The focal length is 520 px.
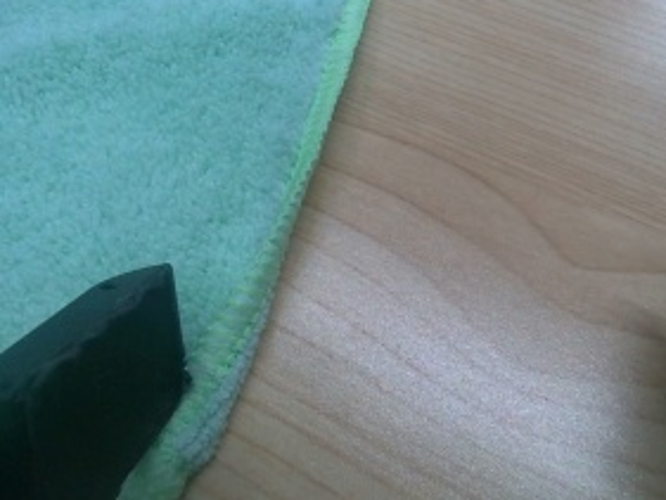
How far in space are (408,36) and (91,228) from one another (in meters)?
0.090

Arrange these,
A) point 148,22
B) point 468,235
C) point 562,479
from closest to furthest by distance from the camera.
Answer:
point 562,479
point 468,235
point 148,22

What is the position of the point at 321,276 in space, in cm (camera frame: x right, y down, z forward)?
(-0.2, 0.5, 10.6)

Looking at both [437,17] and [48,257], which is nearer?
[48,257]

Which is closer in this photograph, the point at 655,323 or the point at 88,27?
the point at 655,323

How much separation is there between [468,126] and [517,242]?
3.2 cm

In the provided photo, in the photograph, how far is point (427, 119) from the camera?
0.122 meters

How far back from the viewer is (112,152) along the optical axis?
0.111m

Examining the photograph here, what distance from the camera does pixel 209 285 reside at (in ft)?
0.312

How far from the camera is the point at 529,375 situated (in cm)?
9.3

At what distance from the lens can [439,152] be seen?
117 millimetres

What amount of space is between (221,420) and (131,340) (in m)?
0.025

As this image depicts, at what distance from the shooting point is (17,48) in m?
0.132

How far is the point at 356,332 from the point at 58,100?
83mm

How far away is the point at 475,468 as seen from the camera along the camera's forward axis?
0.087 meters

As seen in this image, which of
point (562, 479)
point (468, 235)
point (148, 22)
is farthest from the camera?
point (148, 22)

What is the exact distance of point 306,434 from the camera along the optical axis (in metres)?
0.093

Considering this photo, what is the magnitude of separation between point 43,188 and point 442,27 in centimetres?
10.2

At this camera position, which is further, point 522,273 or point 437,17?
point 437,17

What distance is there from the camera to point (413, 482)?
0.087 metres

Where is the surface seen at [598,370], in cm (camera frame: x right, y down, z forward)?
(5.0, 2.3, 9.2)

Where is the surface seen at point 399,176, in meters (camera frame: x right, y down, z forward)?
(0.015, -0.017, 0.115)

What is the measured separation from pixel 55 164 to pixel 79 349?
6.1cm
